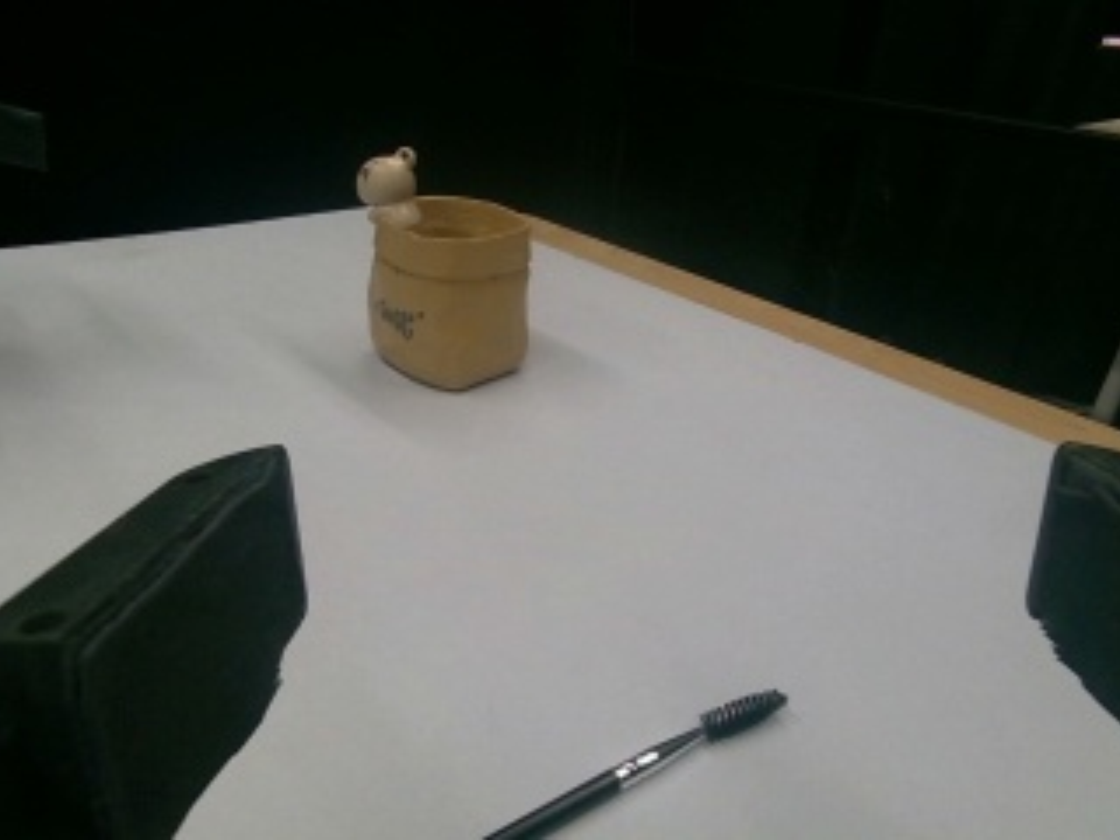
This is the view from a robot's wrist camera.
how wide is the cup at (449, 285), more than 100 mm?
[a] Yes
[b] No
[b]
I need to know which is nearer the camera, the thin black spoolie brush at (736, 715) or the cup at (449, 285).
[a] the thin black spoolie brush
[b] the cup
[a]
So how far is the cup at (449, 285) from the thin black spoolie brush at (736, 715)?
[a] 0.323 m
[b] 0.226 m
[b]
